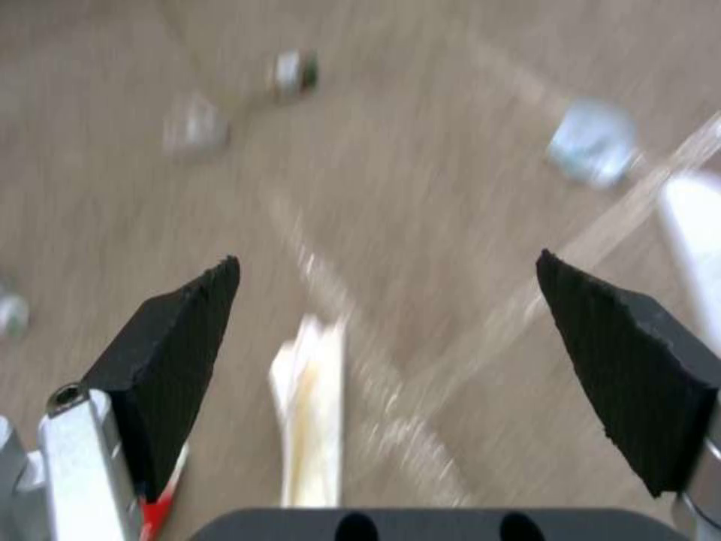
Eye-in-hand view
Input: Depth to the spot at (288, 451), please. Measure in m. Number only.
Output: 0.392
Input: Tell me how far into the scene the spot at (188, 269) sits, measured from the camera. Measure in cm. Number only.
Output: 54.0
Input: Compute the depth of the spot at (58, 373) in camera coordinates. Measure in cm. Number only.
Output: 47.7
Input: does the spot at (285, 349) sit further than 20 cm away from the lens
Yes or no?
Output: Yes
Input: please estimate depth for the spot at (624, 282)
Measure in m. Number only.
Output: 0.472
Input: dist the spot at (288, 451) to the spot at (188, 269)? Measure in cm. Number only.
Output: 27.5
